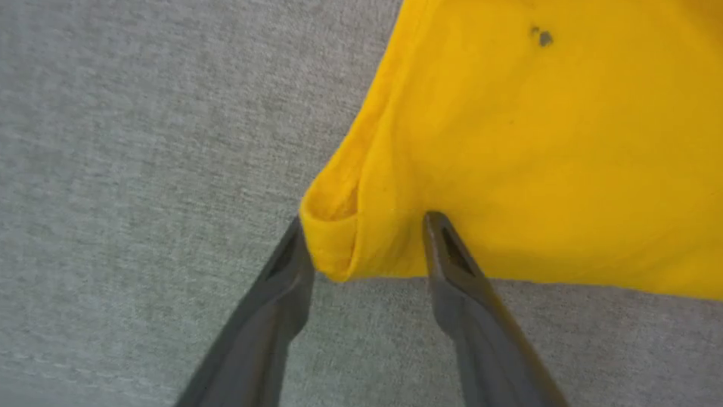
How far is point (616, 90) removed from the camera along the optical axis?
0.11 metres

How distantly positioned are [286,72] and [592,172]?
0.10m

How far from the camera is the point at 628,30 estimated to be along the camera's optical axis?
10.4 centimetres

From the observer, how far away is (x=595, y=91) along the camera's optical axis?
0.345ft

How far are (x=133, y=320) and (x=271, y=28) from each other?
9.6 centimetres

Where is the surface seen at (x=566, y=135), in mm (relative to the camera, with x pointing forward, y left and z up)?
(106, -61, 20)

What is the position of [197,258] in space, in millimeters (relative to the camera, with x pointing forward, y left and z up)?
(116, 48, -16)

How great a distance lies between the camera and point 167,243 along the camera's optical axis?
115 millimetres

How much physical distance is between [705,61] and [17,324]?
0.23m

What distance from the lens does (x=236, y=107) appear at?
0.356ft

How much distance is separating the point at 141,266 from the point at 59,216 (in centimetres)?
2.7

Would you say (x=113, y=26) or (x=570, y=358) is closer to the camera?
(x=113, y=26)

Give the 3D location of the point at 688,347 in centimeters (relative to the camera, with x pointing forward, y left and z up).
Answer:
(13.0, -12.0, -5.3)

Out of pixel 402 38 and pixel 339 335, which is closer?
pixel 402 38

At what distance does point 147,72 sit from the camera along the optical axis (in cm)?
10.5

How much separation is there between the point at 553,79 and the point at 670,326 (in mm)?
101

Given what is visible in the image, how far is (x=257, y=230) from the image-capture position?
115 mm

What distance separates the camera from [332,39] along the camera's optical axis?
105mm

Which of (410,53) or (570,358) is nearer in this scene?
(410,53)

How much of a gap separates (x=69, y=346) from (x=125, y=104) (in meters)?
0.07

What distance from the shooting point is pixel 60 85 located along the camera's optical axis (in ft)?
0.34
